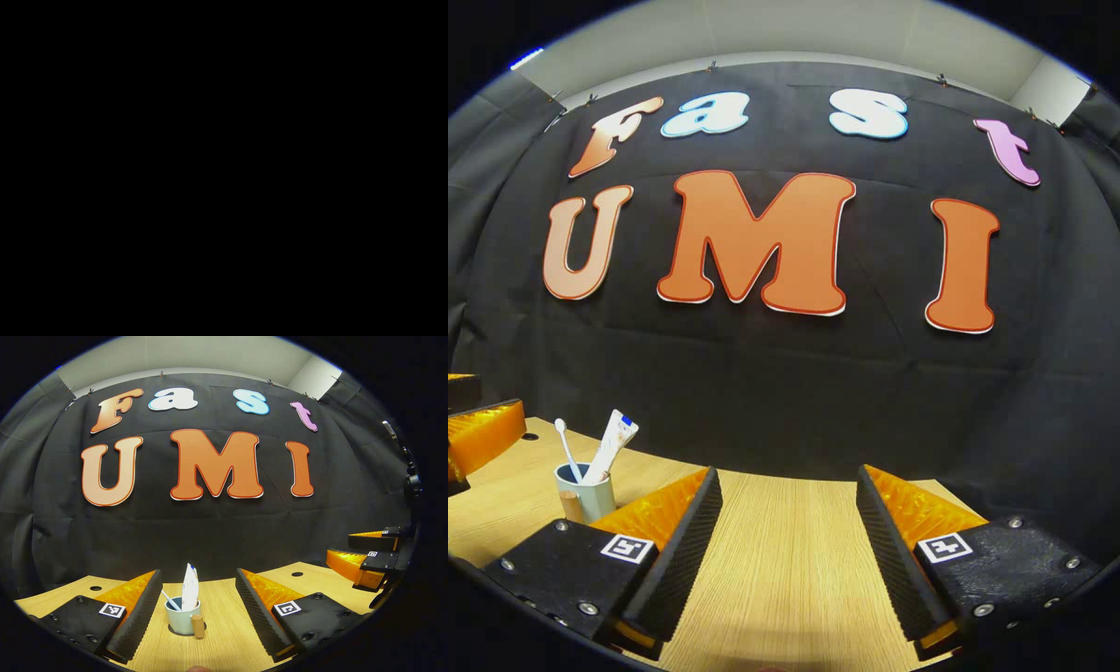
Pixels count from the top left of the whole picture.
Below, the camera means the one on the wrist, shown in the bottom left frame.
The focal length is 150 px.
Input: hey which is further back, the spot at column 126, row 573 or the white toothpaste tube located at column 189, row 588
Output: the spot at column 126, row 573
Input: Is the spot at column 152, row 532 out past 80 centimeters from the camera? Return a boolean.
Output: false
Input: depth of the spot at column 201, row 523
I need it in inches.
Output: 22.4 inches
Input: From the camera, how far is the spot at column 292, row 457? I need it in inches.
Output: 27.4 inches
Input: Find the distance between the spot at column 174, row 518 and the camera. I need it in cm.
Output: 54.0 centimeters
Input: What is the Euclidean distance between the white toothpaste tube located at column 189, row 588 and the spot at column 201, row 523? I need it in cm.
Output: 31.3 centimeters
